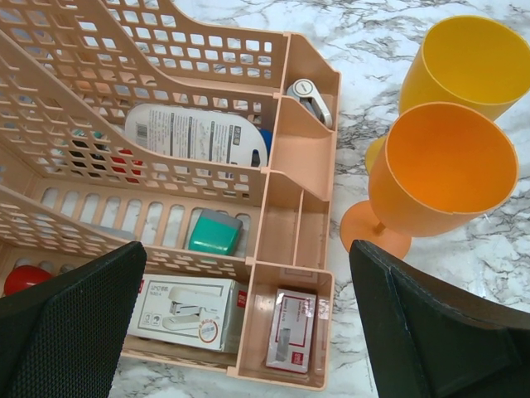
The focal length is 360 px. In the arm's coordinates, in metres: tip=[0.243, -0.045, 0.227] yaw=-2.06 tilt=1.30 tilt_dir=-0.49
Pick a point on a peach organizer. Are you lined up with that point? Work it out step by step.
Peach organizer: pixel (35, 70)
Where the gripper would land, going straight down: (252, 301)
Offset right in the image ~ -0.137 m
Offset up in the image ~ 0.126 m
Image right, in the arm's axes = (cos(yaw), sin(yaw)) = (cos(-2.06), sin(-2.06)) = (-0.470, -0.883)
Image up, in the arm's axes = (-sin(yaw), cos(yaw)) = (0.883, -0.470)
Move = offset right * image right + offset up * image up = -0.137 * (-0.470, -0.883) + 0.126 * (0.883, -0.470) = (0.176, 0.062) m
Goal = tip + move = (0.243, -0.045) + (0.176, 0.062) = (0.419, 0.017) m
Distance to move = sqrt(0.176**2 + 0.062**2) = 0.187 m
Lined up (within 0.02 m)? 0.187 >= 0.02, so no
